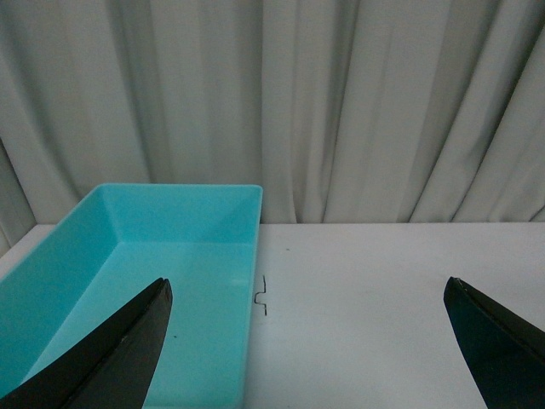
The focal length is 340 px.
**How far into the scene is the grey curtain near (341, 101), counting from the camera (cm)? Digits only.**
48.4

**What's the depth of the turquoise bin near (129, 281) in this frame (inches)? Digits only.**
18.4

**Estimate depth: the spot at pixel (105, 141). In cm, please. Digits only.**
48.2

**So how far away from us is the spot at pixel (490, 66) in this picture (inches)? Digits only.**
17.4

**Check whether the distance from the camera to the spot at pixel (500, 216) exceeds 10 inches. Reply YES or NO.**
YES.

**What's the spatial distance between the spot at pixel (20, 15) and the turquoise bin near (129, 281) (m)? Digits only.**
0.357

